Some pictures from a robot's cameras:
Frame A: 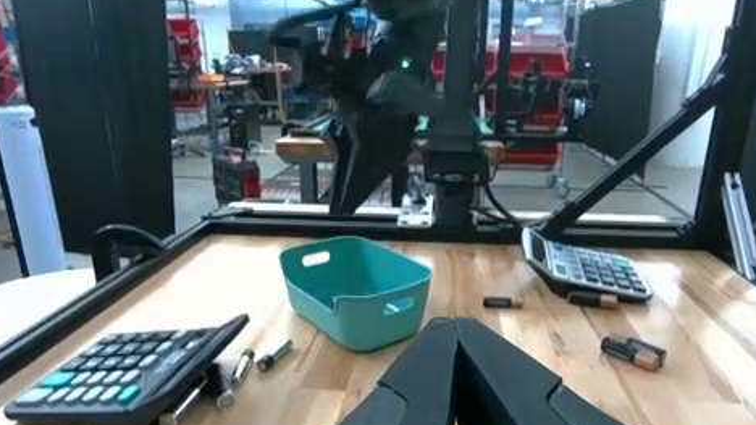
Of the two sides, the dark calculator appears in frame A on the left.
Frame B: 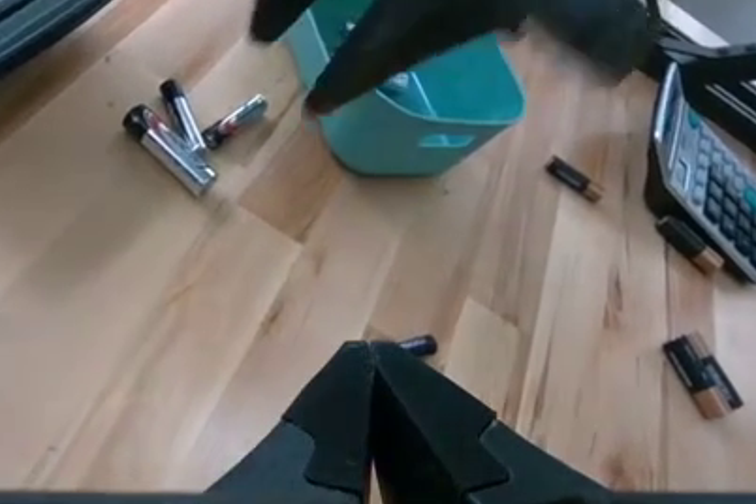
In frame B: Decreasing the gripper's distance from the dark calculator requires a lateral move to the right.
